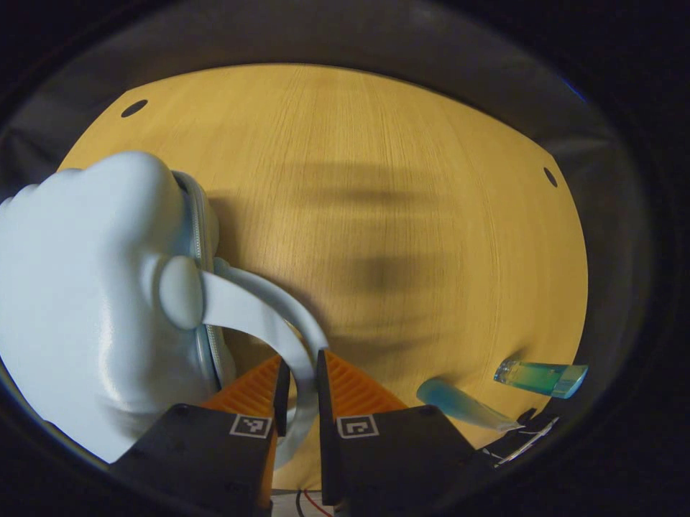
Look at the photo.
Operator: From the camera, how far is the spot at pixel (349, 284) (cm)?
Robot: Its depth is about 18.3 cm.
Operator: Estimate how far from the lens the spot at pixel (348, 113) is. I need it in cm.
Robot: Somewhere near 22.1 cm.
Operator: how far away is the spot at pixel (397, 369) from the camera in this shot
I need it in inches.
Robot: Looks like 7.0 in.
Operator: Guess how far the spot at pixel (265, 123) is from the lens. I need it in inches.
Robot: Maybe 7.8 in.
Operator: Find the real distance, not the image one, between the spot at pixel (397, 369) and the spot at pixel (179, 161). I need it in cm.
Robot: roughly 31.5 cm
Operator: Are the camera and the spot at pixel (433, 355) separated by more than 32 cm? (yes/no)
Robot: no
